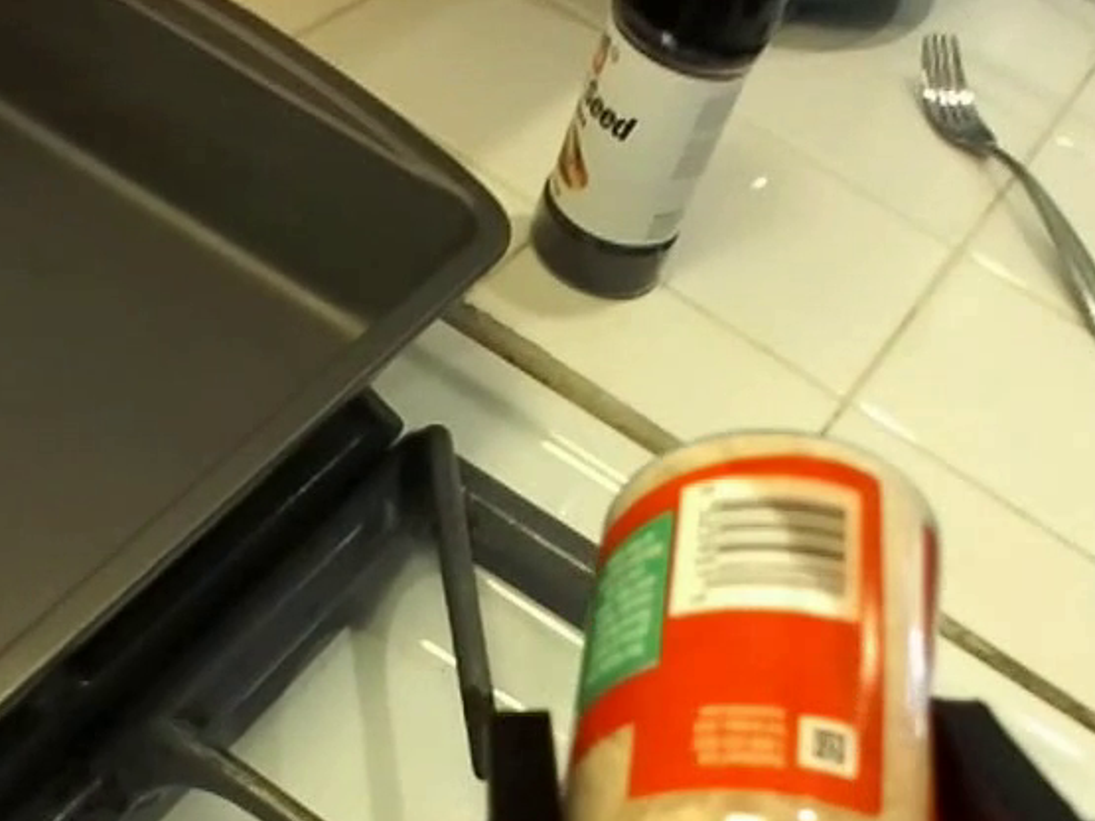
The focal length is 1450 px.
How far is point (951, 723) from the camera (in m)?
0.16
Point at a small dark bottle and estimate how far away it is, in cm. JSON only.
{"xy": [652, 115], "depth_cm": 40.5}
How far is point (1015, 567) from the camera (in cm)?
43.4
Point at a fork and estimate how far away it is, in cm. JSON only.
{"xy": [1066, 251], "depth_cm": 53.3}
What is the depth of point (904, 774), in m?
0.14
